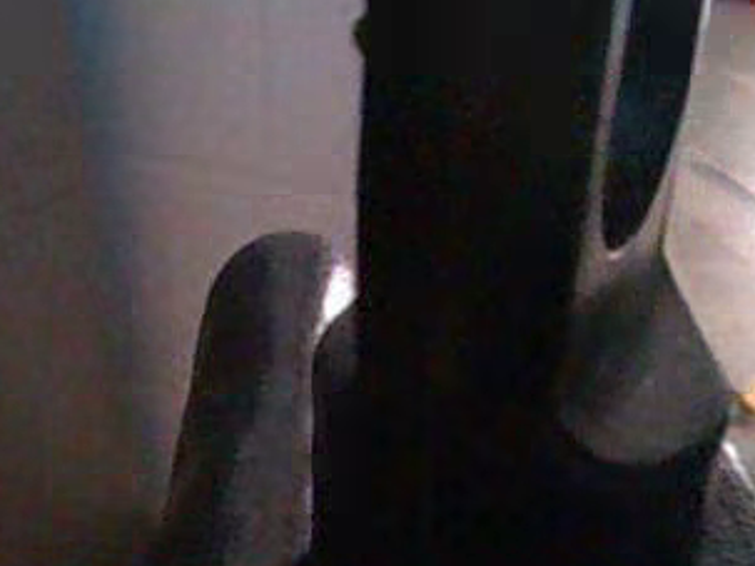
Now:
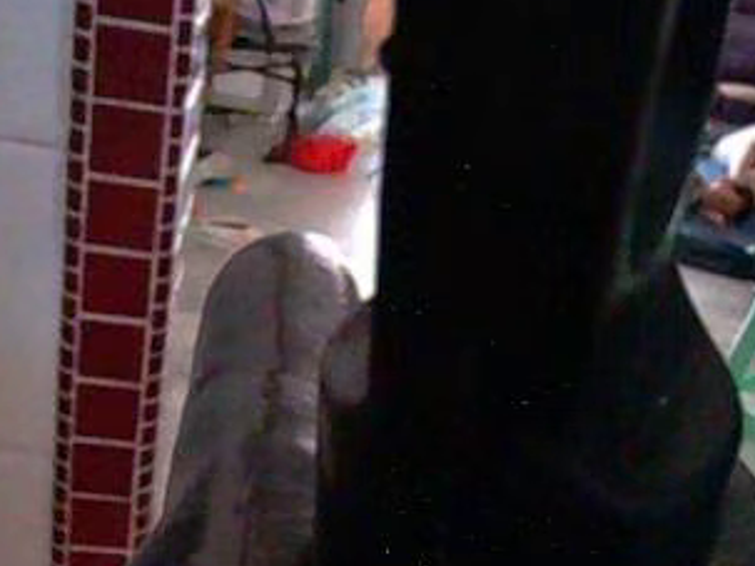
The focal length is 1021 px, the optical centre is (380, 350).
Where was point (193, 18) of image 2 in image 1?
out of view
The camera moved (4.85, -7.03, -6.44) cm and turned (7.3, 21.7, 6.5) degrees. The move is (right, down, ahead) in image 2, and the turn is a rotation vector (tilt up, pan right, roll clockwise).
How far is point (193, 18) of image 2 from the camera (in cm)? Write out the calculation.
In image 1: out of view, so can't triangulate
Estimated depth ≈ 59.0 cm
